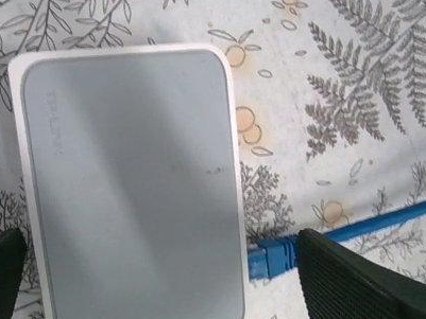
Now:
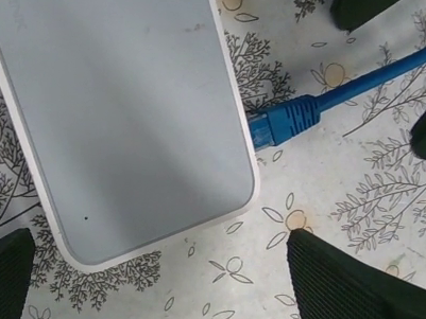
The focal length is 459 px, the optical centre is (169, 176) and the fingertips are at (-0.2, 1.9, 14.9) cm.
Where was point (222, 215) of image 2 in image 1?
out of view
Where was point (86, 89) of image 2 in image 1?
[106, 215]
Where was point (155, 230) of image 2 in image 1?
out of view
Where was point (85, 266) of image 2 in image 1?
out of view
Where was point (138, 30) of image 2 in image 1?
[165, 167]
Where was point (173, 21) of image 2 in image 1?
[197, 163]
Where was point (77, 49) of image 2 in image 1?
[104, 178]
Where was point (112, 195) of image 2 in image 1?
[110, 315]
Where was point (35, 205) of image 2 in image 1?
[35, 302]
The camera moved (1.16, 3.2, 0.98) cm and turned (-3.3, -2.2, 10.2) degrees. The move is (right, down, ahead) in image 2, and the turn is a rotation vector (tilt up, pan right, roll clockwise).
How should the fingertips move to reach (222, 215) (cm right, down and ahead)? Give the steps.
Match in image 1: out of view, so can't triangulate
Depth ~ 15.1 cm
Right of the camera = (x - centre x) * depth / focal length = (222 - 169) * 15.1 / 459 = 1.7 cm
Down from the camera = (y - centre y) * depth / focal length = (215 - 176) * 15.1 / 459 = 1.3 cm
From the fingertips = (right, down, depth) - fingertips = (1.7, 1.3, 15.1) - (-0.2, 1.9, 14.9) = (1.9, -0.6, 0.2) cm
Between the fingers? maybe
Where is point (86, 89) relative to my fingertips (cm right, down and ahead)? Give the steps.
Match in image 1: (106, 215)
Lens distortion: small
Corrected for the turn = (106, 215) rotated by (3.3, 2.2, -10.2) degrees = (129, 197)
Shift in y = 197 - 89 = 108 px
Pixels from centre = 197 - 176 = 21 px
Depth = (focal length * move down - pixels from centre * move ahead) / shift = (459 * 3.2 - 21 * 0.98) / 108 = (1468.8 - 20.58) / 108 = 1448.22 / 108 = 13.4 cm
Right of the camera = (x - centre x) * depth / focal length = (86 - 169) * 13.4 / 459 = -2.4 cm
Down from the camera = (y - centre y) * depth / focal length = (89 - 176) * 13.4 / 459 = -2.5 cm
From the fingertips = (right, down, depth) - fingertips = (-2.4, -2.5, 13.4) - (-0.2, 1.9, 14.9) = (-2.2, -4.4, -1.5) cm
Between the fingers? no
